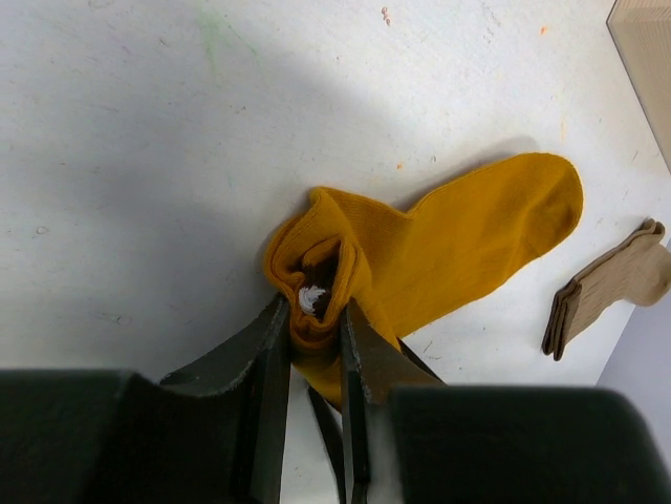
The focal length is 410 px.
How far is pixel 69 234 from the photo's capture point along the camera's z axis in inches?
4.14

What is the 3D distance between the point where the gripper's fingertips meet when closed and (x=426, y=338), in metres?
0.110

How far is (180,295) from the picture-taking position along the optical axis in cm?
13.1

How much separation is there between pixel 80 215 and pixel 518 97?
0.663 ft

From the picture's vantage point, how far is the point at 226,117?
120 mm

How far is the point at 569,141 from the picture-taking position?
0.260 meters

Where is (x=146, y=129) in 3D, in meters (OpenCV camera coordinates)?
(-0.050, -0.033, 0.108)

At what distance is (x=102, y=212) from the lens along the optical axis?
0.355 ft

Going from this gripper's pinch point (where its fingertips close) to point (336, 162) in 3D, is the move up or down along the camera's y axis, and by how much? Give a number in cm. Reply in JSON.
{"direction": "up", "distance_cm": 5.2}

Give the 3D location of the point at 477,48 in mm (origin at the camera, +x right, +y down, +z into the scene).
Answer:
(62, -89, 176)

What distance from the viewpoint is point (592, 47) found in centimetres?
23.6

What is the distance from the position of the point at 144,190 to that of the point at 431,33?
120 mm

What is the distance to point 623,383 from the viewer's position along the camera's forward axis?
59.6 centimetres

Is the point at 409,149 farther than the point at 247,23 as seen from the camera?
Yes

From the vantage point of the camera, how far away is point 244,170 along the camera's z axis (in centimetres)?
12.9

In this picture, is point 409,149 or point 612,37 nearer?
point 409,149

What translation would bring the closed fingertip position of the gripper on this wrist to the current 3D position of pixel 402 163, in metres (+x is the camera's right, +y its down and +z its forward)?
(0.034, -0.056, 0.023)

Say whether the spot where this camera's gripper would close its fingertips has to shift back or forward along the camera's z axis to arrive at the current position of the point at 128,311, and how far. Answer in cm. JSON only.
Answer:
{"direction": "back", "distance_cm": 2.7}

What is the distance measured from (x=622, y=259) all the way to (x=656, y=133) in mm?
124

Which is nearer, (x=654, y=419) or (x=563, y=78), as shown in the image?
(x=563, y=78)

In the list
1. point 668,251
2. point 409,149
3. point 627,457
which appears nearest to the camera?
point 627,457

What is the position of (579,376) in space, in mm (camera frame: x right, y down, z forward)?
(305, 151, 505)

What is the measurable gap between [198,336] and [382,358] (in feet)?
0.256

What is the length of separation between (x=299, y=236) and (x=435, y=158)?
0.080 m

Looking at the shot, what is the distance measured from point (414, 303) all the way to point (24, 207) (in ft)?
0.545

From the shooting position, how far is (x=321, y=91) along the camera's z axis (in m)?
0.136

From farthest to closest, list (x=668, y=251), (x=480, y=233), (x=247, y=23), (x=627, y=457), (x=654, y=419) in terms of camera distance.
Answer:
(x=654, y=419), (x=668, y=251), (x=480, y=233), (x=247, y=23), (x=627, y=457)
